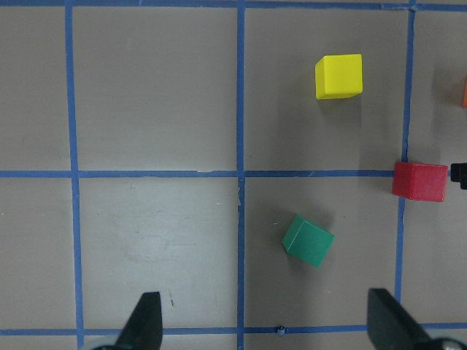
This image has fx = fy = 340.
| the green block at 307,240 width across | 6.0 centimeters. |
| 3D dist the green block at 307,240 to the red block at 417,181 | 16.7 centimeters. |
